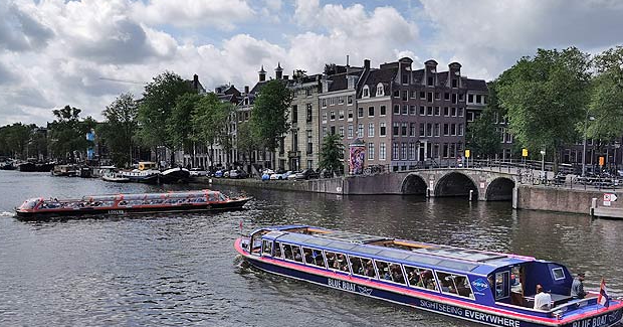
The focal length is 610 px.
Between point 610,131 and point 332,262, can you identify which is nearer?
point 332,262

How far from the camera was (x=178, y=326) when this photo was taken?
27.5 m

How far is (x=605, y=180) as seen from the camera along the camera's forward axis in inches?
2656

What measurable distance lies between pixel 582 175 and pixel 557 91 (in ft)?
36.3

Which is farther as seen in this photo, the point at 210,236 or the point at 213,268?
the point at 210,236

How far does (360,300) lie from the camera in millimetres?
31158

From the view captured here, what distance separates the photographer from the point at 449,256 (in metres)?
30.7

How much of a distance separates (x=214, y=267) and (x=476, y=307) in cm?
1853

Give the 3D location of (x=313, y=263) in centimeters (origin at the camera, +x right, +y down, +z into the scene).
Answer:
(8, 571, 3505)

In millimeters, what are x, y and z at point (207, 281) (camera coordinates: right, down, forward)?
(-6127, 6925, 35781)

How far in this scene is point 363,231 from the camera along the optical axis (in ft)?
177

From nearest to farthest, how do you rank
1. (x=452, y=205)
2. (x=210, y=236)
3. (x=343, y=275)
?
1. (x=343, y=275)
2. (x=210, y=236)
3. (x=452, y=205)

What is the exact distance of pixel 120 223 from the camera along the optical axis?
62.0m

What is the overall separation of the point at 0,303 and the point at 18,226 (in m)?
30.6

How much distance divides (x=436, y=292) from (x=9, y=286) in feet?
78.5

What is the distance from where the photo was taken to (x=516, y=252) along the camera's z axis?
4398cm

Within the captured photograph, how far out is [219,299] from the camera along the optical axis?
31.9 m

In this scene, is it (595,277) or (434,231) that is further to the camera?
(434,231)

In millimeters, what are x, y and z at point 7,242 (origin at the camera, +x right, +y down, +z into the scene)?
(-24813, 6478, 49214)

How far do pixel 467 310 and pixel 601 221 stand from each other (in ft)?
128

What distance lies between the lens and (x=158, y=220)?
64.4 meters

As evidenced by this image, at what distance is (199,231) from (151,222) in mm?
9598

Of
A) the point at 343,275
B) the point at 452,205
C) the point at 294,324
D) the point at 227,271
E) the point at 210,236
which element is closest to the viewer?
the point at 294,324
